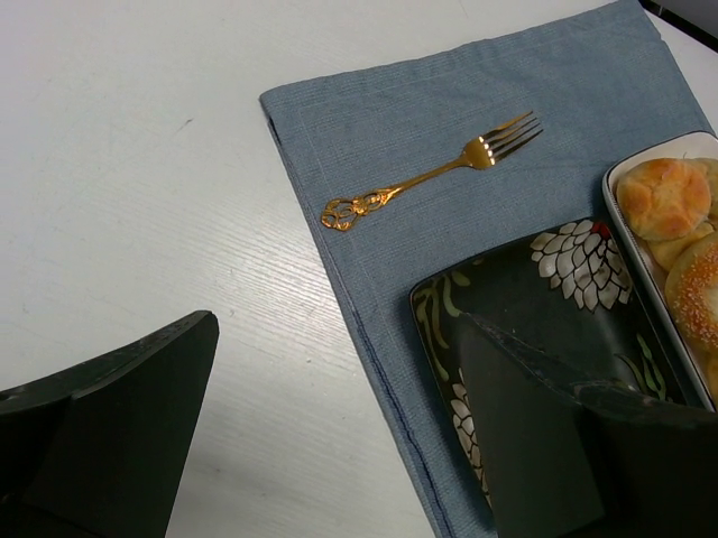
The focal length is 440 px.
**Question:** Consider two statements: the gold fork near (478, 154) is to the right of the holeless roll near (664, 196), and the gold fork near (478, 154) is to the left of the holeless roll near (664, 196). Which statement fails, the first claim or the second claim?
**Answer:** the first claim

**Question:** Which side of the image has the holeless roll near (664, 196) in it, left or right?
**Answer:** right

